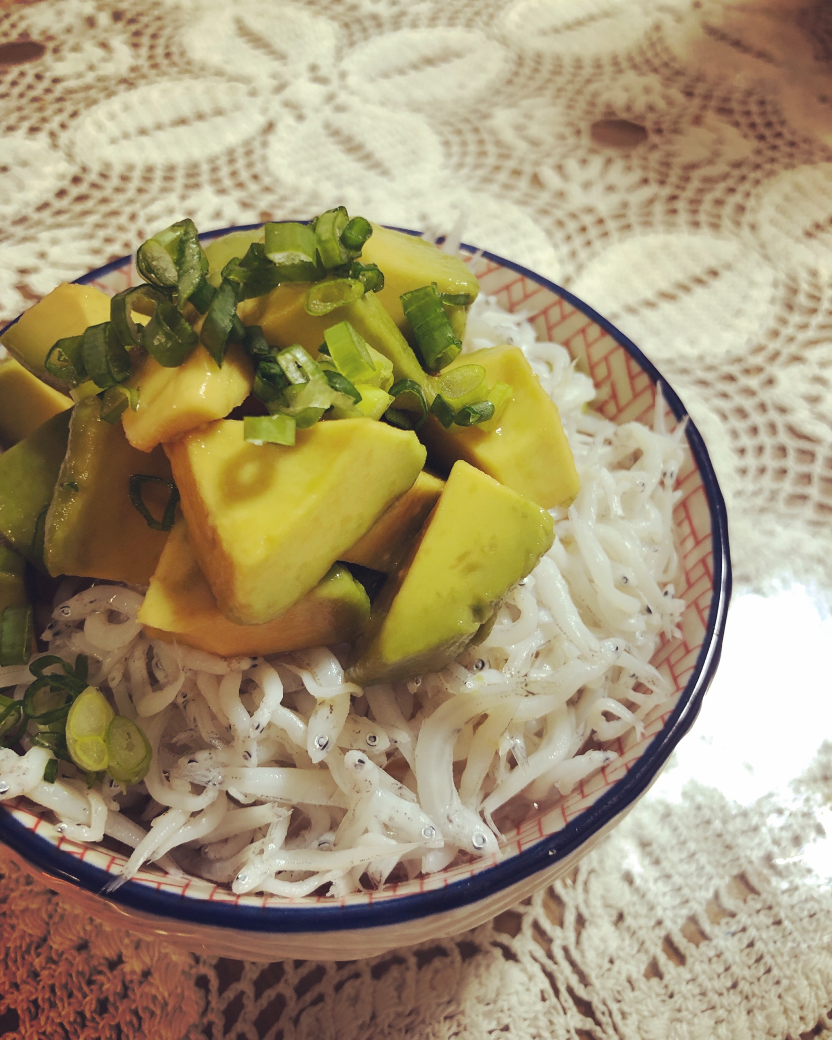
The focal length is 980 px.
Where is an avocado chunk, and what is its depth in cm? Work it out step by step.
Pixel: (284, 504)
Opposite edges: (194, 548), (417, 442)
Size in the image = sqrt((417 - 194)^2 + (548 - 442)^2) = 247 px
Actual size ≈ 3.2 cm
Depth = focal length * actual size / size in the image = 980 * 3.2 / 247 = 12.7 cm
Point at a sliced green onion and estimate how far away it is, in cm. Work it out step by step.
Pixel: (89, 730)
Opposite edges: (87, 771), (90, 686)
Size in the image = sqrt((90 - 87)^2 + (771 - 686)^2) = 85 px
Actual size ≈ 1.2 cm
Depth = focal length * actual size / size in the image = 980 * 1.2 / 85 = 13.8 cm
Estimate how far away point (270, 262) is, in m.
0.140
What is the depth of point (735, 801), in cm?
19.0
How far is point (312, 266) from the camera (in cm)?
14.0
